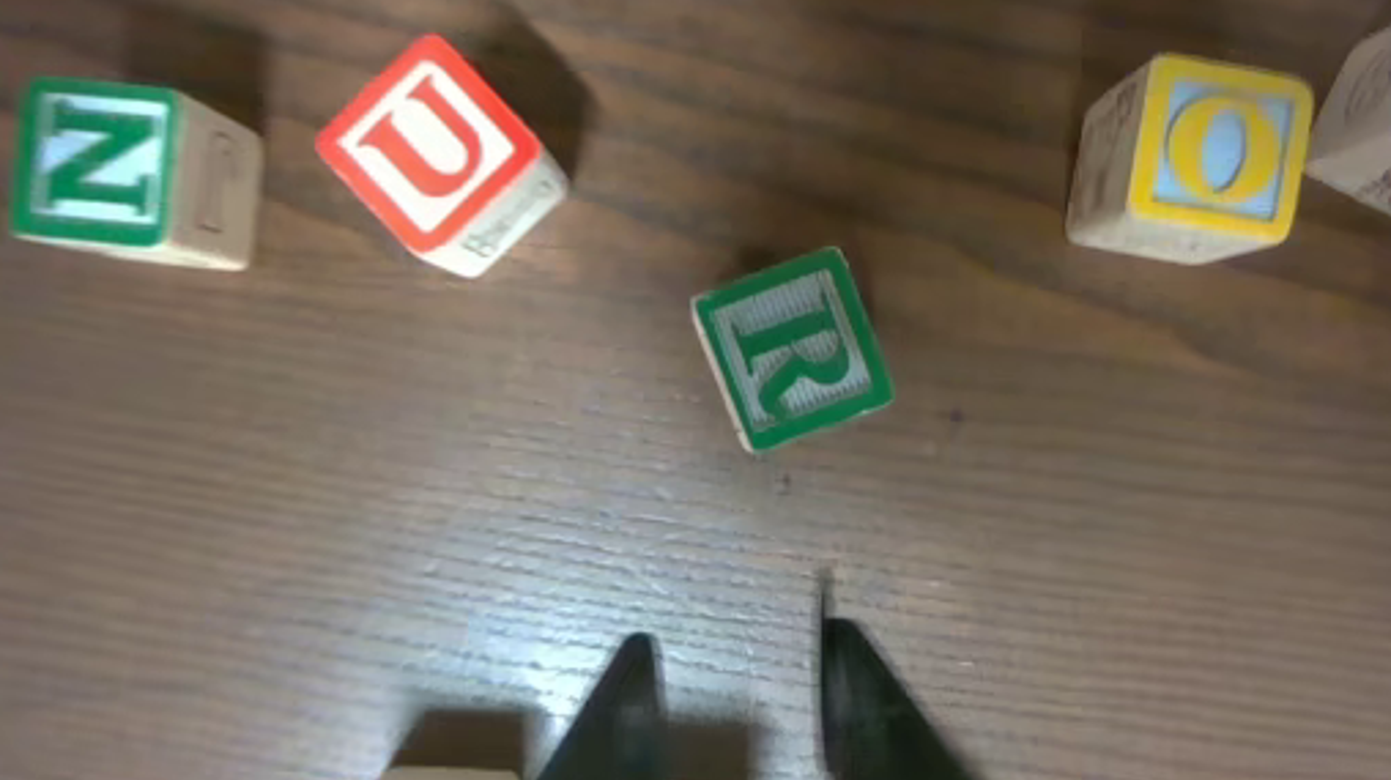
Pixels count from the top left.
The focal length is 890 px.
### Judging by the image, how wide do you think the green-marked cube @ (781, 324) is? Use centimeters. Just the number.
2.8

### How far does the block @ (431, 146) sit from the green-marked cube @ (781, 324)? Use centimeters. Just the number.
7.0

